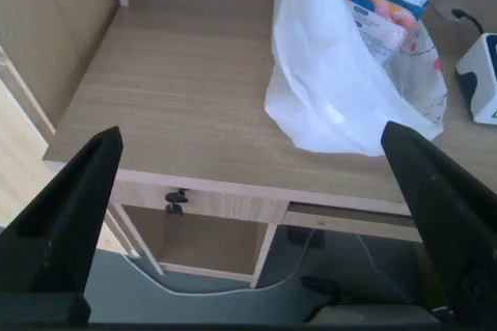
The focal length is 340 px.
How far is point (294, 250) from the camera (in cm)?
103.6
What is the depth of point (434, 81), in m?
0.431
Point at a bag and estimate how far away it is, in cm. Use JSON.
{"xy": [335, 98], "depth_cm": 37.7}
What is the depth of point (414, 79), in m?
0.454
